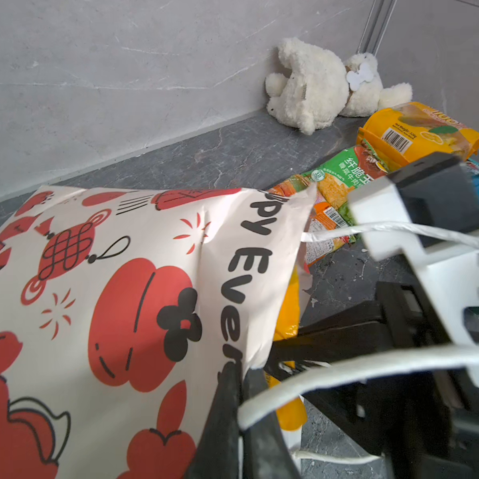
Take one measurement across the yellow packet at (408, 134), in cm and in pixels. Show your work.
Physical span ≈ 18.4 cm
Opposite edges: (356, 142), (468, 126)
Span in the image = √((468 − 356)² + (142 − 126)²) = 113 px
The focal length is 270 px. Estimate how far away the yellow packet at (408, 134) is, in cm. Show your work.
Depth = focal length × physical span ÷ span in the image = 270 × 18.4 ÷ 113 = 44.0 cm
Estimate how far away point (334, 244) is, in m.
0.34
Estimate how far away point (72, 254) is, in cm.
16.7
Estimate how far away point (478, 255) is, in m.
0.12
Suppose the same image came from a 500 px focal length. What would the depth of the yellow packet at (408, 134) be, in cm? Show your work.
Depth = focal length × physical span ÷ span in the image = 500 × 18.4 ÷ 113 = 81.4 cm
